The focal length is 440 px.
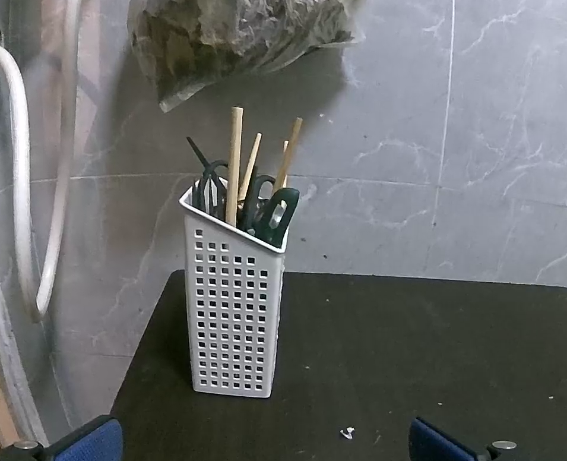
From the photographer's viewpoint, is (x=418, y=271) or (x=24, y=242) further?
(x=418, y=271)

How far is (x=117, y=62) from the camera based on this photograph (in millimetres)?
545

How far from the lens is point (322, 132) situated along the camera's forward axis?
1.936 ft

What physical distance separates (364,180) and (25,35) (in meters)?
0.53

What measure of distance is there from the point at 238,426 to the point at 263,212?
0.18 m

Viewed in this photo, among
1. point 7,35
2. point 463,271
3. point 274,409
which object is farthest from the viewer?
point 463,271

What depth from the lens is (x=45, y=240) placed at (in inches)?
24.48

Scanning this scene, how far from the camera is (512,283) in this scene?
65.6cm

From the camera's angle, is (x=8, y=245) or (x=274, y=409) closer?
(x=274, y=409)

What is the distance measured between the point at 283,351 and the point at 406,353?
136 mm

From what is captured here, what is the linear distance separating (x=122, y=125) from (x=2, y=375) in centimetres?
40.9

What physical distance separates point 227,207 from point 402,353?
25.5 centimetres

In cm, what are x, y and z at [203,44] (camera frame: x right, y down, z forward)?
(-7.5, -18.4, 40.3)

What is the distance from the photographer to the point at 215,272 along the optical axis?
13.11 inches

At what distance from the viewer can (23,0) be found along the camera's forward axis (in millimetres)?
499

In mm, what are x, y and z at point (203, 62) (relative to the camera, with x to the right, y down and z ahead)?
(-77, -172, 422)

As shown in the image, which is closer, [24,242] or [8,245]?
[24,242]

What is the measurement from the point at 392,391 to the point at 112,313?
469 mm

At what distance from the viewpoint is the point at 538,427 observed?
0.34 meters

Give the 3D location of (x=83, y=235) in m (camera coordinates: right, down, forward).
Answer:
(-0.300, -0.001, 0.625)

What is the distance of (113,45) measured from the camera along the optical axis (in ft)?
1.76

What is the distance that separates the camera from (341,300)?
560 mm

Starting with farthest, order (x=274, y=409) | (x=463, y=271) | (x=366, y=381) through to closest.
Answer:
(x=463, y=271) → (x=366, y=381) → (x=274, y=409)
